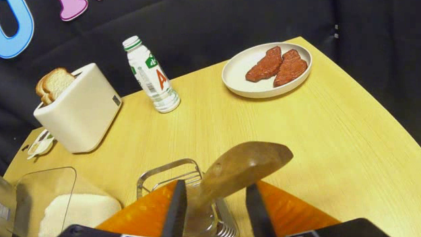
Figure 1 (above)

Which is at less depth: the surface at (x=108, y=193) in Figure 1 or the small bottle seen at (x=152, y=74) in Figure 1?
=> surface at (x=108, y=193) in Figure 1
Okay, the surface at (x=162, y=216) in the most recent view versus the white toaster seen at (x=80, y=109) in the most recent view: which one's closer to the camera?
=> surface at (x=162, y=216) in the most recent view
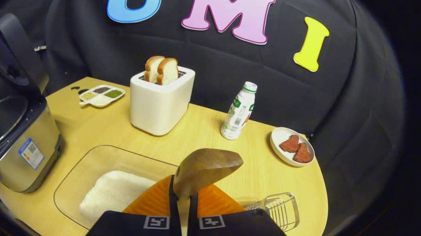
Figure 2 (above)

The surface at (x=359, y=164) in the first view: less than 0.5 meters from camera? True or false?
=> true
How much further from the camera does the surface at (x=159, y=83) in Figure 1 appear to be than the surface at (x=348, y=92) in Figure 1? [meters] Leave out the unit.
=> 0.130
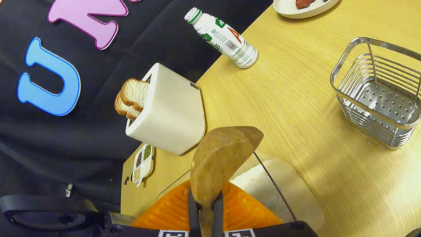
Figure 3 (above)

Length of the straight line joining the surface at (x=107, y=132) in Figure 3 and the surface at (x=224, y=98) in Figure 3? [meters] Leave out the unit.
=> 0.582
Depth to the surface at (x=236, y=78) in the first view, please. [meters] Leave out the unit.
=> 0.470
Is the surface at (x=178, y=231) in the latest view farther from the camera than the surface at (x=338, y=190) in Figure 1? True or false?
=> false
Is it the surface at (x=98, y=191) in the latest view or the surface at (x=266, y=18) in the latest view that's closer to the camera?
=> surface at (x=266, y=18) in the latest view
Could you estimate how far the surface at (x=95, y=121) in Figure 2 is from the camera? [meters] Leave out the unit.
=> 0.359
